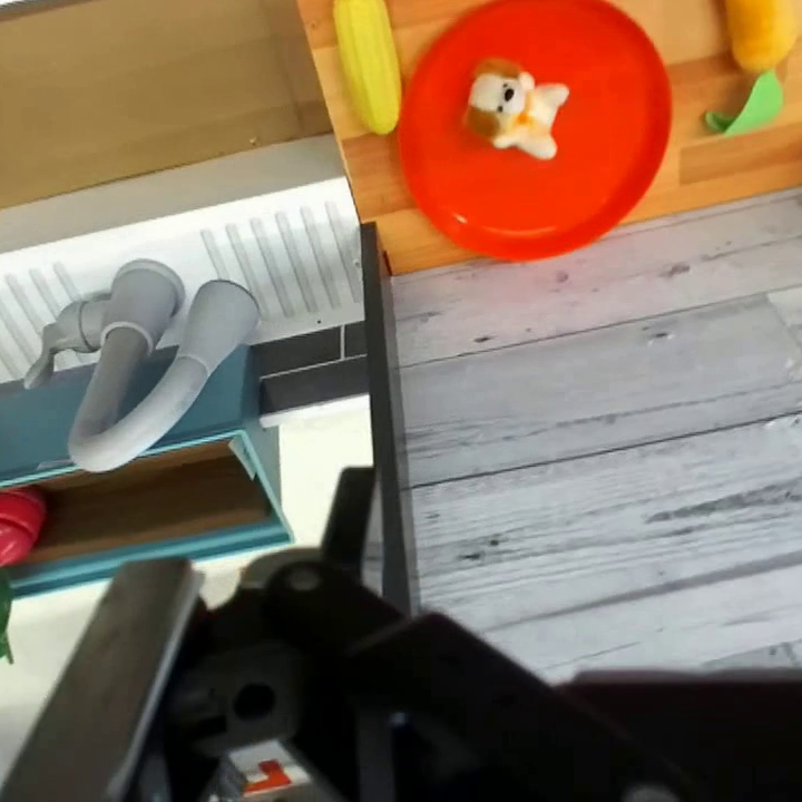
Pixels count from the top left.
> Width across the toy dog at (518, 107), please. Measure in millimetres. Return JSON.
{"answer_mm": 55}
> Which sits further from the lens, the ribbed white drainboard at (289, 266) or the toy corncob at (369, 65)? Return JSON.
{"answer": "ribbed white drainboard"}
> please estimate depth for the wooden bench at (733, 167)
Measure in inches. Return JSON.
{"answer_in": 22.8}
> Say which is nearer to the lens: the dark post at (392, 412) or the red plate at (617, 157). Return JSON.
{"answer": "dark post"}
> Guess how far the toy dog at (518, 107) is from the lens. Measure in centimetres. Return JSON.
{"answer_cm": 50.6}
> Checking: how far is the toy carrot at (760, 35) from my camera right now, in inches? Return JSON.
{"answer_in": 19.8}
